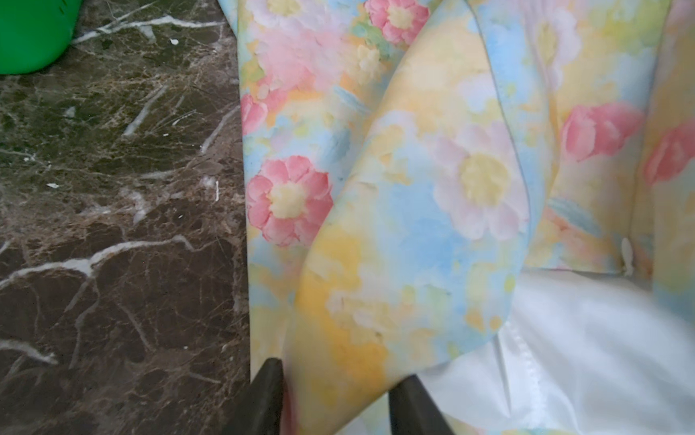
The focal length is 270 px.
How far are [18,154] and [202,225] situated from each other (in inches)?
5.25

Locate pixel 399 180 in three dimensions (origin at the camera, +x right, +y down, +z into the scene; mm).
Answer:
(20, -13, 106)

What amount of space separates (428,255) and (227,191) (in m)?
0.123

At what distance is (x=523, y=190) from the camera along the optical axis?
11.7 centimetres

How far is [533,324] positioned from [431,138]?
97mm

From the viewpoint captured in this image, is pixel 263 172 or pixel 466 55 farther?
pixel 263 172

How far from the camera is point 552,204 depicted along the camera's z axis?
155 millimetres

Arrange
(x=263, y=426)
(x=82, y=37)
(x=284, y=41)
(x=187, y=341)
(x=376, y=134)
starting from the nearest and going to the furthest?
(x=263, y=426) → (x=376, y=134) → (x=187, y=341) → (x=284, y=41) → (x=82, y=37)

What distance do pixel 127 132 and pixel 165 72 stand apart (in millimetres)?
48

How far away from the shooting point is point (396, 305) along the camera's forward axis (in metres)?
0.093

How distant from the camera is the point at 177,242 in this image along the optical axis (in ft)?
0.498

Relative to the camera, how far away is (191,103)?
0.178m

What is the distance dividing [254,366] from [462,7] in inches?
7.37

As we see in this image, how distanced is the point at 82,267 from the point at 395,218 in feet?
0.580

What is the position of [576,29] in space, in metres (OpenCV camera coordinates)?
(0.118, -0.091, 0.147)

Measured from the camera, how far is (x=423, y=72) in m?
0.121

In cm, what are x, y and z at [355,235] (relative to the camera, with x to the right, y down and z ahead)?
(0.2, 0.6, 9.9)

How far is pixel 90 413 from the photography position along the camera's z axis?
12.6 cm

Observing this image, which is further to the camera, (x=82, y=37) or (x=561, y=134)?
(x=82, y=37)

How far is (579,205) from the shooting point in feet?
0.505

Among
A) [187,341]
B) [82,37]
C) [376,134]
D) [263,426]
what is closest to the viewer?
[263,426]

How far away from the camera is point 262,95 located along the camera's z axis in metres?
0.157

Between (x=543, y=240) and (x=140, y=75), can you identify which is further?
(x=140, y=75)
